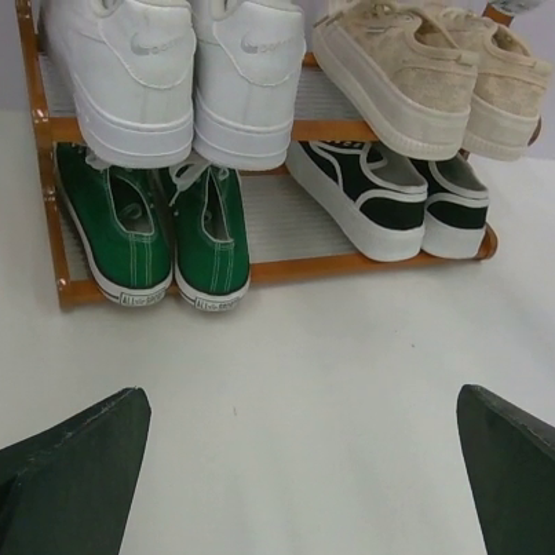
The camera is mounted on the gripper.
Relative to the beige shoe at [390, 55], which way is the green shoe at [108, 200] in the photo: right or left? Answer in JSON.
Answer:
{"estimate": "left"}
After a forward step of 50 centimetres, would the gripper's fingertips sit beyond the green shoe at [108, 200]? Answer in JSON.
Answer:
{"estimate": true}
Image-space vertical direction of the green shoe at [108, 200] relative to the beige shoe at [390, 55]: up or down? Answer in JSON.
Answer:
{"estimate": "down"}
